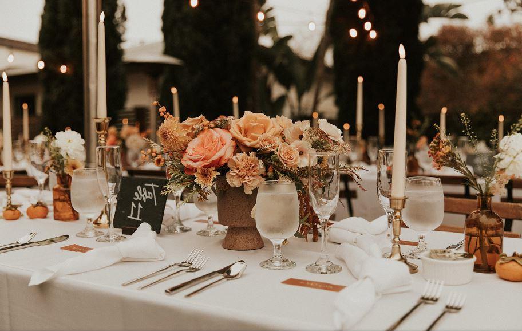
Query: distance the white cloth napkin at 107,256 and the brass candlestick holder at 102,142
1) 1.5 ft
2) 4.3 ft
3) 2.6 ft
4) 0.9 ft
Result: 1)
Query: Which one is deeper in the image, the white pillar candle at 399,130 or the brass candlestick holder at 102,142?
1) the brass candlestick holder
2) the white pillar candle
Result: 1)
Query: Range to the dinner fork at 179,264?
1) 1.7 ft
2) 4.5 ft
3) 2.8 ft
4) 1.1 ft
Result: 2)
